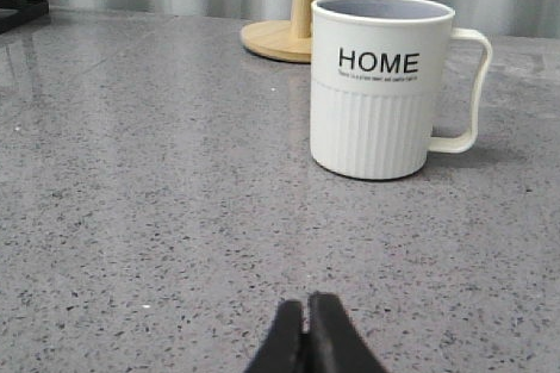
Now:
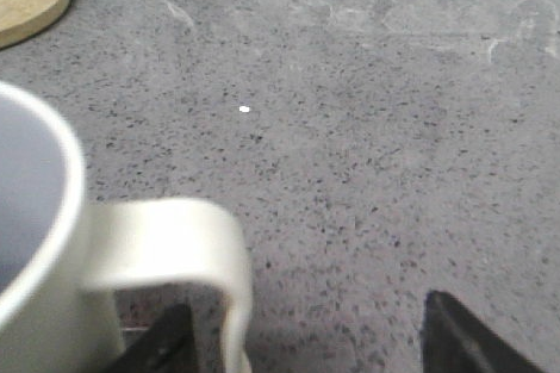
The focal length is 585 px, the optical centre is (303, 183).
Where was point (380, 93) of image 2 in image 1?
[534, 96]
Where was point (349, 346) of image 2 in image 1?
[512, 153]
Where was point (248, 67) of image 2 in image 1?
[457, 80]
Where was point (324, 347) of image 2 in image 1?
[500, 151]
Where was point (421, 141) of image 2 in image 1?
[556, 111]
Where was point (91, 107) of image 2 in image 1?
hidden
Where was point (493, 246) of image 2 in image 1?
out of view
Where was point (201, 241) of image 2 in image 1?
[482, 36]
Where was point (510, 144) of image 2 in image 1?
out of view
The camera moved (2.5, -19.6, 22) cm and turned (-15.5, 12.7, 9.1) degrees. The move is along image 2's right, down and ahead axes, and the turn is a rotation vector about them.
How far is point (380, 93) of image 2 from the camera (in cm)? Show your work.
Same point in image 1: (534, 96)
Lens distortion: small
Corrected for the turn = (534, 96) rotated by (15.5, -12.7, -9.1) degrees = (378, -94)
Shift in y = -94 - 93 = -187 px
Pixels from centre = -94 - 183 = -277 px
Depth = (focal length * move down - pixels from centre * move ahead) / shift = (585 * (-19.6) - (-277) * 22) / (-187) = (-11466 - (-6094)) / (-187) = -5372 / (-187) = 28.7 cm
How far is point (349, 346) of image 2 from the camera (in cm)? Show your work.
Same point in image 1: (512, 153)
Lens distortion: small
Corrected for the turn = (512, 153) rotated by (15.5, -12.7, -9.1) degrees = (362, -29)
Shift in y = -29 - 346 = -375 px
Pixels from centre = -29 - 183 = -212 px
Depth = (focal length * move down - pixels from centre * move ahead) / shift = (585 * (-19.6) - (-212) * 22) / (-375) = (-11466 - (-4664)) / (-375) = -6802 / (-375) = 18.1 cm
